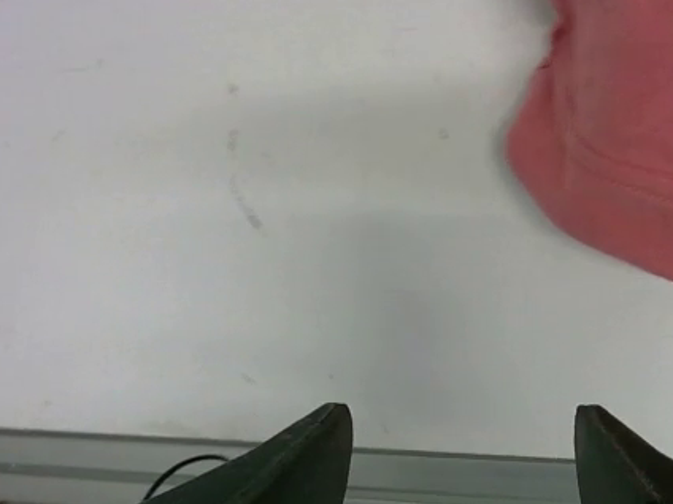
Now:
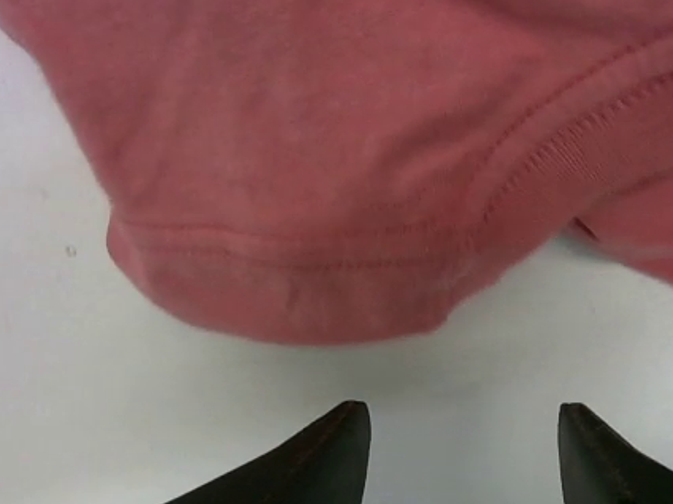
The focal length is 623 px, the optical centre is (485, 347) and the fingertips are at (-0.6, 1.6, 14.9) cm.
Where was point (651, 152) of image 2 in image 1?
out of view
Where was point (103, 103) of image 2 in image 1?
[652, 62]
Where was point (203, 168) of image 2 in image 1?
out of view
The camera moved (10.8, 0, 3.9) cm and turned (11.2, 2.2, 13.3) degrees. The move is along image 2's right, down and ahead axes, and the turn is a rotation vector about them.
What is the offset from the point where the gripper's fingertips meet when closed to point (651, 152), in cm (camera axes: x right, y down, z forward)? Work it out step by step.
Same point in image 1: out of view, so can't triangulate
Depth by eye: about 14.8 cm
Right of the camera = (x - centre x) * depth / focal length = (651 - 485) * 14.8 / 623 = 3.9 cm
Down from the camera = (y - centre y) * depth / focal length = (152 - 347) * 14.8 / 623 = -4.6 cm
From the fingertips = (right, down, depth) - fingertips = (3.9, -4.6, 14.8) - (-0.6, 1.6, 14.9) = (4.5, -6.2, -0.1) cm
Between the fingers? no
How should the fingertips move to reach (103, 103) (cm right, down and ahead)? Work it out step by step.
Same point in image 1: (652, 62)
Lens distortion: small
Without the rotation = (652, 62) rotated by (-11.2, -2.2, -13.3) degrees = (565, 174)
Parallax in x = 565 - 103 = 462 px
Pixels from centre = 565 - 485 = 80 px
Depth = (focal length * move right - pixels from centre * move ahead) / parallax = (623 * 10.8 - 80 * 3.9) / 462 = (6728.4 - 312) / 462 = 6416.4 / 462 = 13.9 cm
Right of the camera: about -8.7 cm
Down from the camera: about -5.5 cm
From the fingertips = (right, down, depth) - fingertips = (-8.7, -5.5, 13.9) - (-0.6, 1.6, 14.9) = (-8.1, -7.1, -1.0) cm
Between the fingers? no
